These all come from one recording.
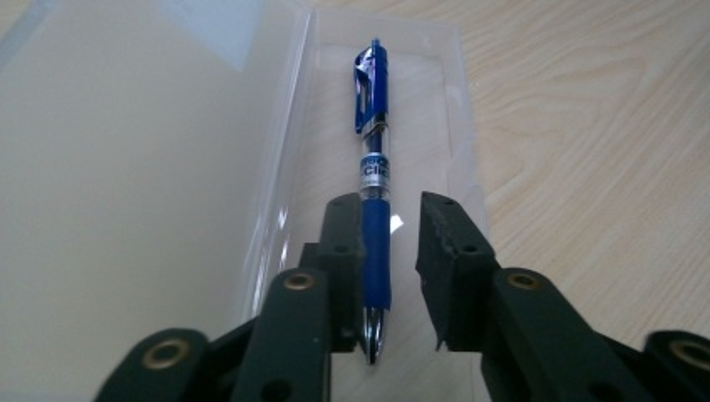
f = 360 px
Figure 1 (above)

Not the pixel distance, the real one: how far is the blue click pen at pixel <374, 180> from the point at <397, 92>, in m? 0.075 m
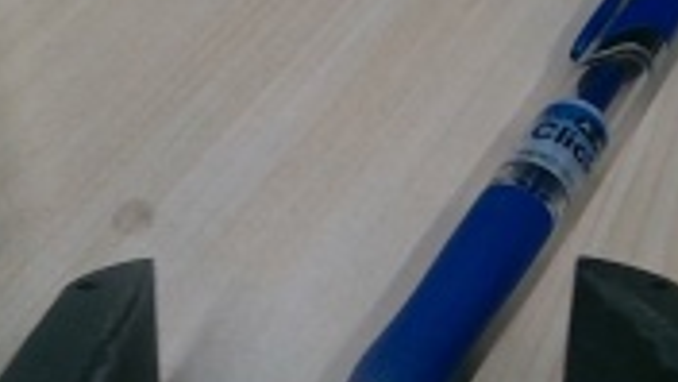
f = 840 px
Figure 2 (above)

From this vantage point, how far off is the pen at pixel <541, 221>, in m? 0.127 m
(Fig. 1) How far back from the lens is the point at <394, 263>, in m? 0.133 m
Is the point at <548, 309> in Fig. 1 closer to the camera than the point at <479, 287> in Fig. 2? Yes
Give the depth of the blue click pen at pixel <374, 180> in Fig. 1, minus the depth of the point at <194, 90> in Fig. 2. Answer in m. -0.024 m
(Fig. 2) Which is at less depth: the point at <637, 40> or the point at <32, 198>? The point at <32, 198>
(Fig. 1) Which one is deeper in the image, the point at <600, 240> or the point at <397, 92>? The point at <397, 92>
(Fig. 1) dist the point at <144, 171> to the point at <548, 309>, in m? 0.144 m
